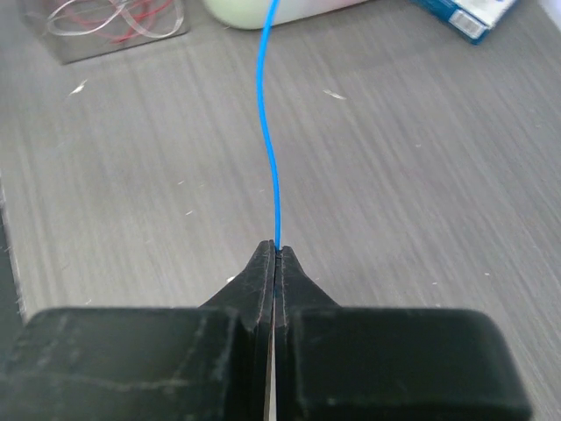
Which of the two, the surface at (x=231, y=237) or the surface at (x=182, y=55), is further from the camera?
the surface at (x=182, y=55)
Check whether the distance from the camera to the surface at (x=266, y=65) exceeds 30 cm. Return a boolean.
true
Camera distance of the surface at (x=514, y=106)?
41.2 cm
